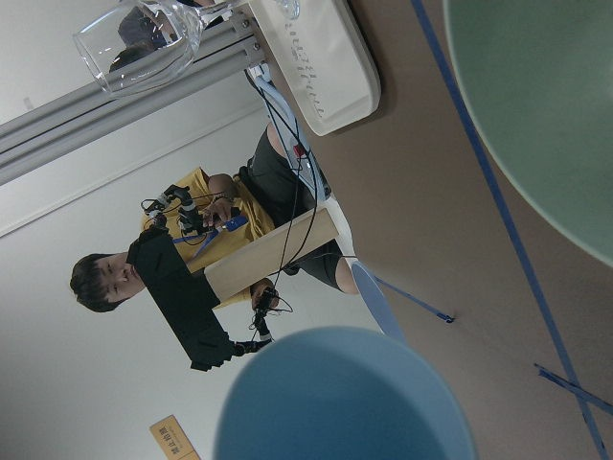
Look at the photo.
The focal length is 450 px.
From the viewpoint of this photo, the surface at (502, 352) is 40.4 centimeters away.
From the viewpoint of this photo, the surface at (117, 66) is 39.4 centimeters away.
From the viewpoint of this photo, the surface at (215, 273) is 124.0 centimeters away.
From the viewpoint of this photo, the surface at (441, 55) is 26.6 centimeters away.
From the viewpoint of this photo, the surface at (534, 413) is 40.5 centimeters away.
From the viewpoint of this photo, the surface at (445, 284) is 44.4 centimeters away.
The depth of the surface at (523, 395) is 40.8 centimeters.
